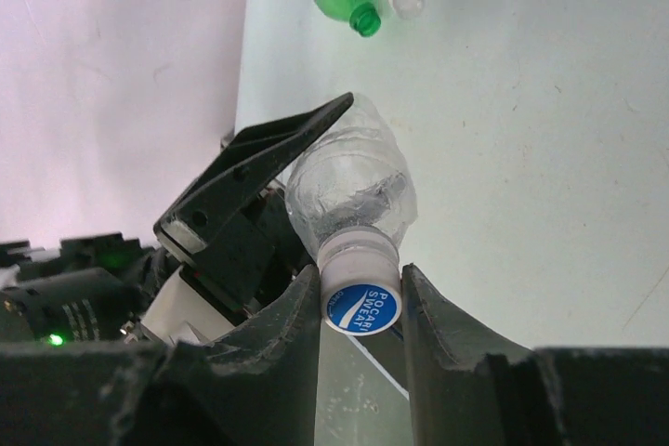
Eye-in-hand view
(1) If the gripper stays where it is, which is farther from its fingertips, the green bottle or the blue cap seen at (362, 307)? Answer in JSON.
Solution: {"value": "green bottle"}
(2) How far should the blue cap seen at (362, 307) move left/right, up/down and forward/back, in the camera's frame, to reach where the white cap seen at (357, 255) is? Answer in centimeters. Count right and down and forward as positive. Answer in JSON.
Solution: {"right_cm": -0.2, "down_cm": -1.8, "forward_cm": 0.2}
